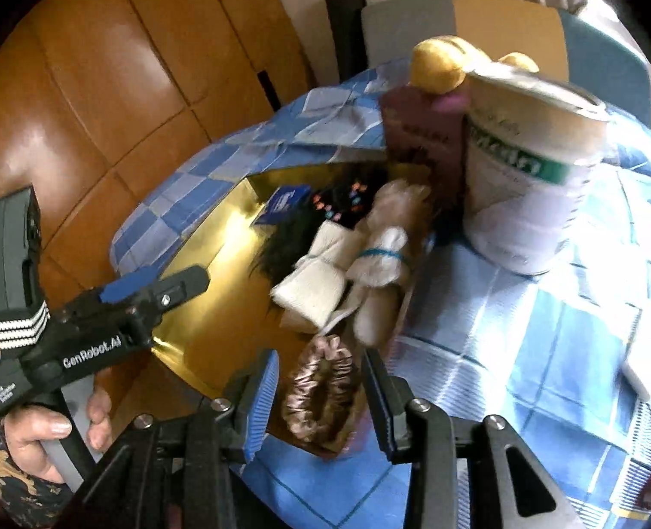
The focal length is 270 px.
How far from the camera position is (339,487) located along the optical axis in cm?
13.5

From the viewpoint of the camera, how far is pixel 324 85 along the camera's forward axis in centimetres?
124.3

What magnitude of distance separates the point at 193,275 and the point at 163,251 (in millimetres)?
353

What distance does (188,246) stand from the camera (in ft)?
1.03

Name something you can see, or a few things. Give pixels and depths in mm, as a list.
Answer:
- brown satin scrunchie (319, 392): 167 mm

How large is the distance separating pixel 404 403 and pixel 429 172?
231mm

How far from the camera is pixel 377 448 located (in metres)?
0.15

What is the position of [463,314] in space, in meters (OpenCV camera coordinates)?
(0.109, 0.038, 0.187)

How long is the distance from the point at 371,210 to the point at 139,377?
1250mm

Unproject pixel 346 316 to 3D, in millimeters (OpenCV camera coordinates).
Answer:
(15, 37, 189)

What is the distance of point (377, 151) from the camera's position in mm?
389

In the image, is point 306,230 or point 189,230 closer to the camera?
point 306,230

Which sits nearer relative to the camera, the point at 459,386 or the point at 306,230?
the point at 459,386

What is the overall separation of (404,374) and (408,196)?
156 millimetres

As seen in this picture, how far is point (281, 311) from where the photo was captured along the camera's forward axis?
25.3 centimetres

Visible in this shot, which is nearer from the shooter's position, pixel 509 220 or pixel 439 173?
pixel 509 220

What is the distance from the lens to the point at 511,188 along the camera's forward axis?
0.15m

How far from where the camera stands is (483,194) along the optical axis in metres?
0.19
